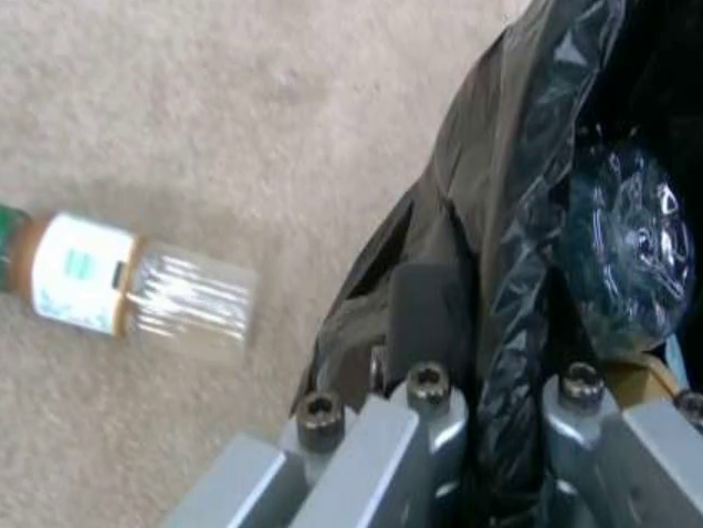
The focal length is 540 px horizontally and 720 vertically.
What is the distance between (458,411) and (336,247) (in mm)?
354

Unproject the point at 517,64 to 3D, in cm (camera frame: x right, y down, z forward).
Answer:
(3.4, -3.0, 10.5)

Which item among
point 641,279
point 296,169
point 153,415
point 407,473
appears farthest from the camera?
point 296,169

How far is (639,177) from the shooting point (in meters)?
0.179

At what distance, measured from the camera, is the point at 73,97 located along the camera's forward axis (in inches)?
16.71

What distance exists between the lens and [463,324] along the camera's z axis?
10.5 centimetres

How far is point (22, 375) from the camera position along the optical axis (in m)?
0.363

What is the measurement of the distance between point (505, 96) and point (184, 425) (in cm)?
32.4

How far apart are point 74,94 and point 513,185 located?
41.3cm

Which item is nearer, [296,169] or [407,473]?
[407,473]

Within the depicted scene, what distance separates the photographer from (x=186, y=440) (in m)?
0.376

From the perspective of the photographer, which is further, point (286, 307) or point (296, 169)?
point (296, 169)

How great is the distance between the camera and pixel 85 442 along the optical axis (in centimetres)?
36.1

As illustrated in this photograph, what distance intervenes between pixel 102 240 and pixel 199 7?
0.659 feet

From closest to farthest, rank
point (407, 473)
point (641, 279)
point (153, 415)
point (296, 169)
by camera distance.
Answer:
point (407, 473) < point (641, 279) < point (153, 415) < point (296, 169)

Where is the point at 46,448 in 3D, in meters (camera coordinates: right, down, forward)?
(-0.184, 0.084, 0.355)

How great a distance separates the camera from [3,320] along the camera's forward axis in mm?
370

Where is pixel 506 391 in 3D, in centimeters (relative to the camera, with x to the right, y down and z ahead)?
(2.7, 1.7, 9.2)

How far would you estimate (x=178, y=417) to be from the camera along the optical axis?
1.241 feet

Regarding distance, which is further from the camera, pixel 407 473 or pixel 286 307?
pixel 286 307

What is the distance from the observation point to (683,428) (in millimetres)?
76

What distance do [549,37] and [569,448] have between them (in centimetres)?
5.6

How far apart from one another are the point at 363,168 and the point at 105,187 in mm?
197
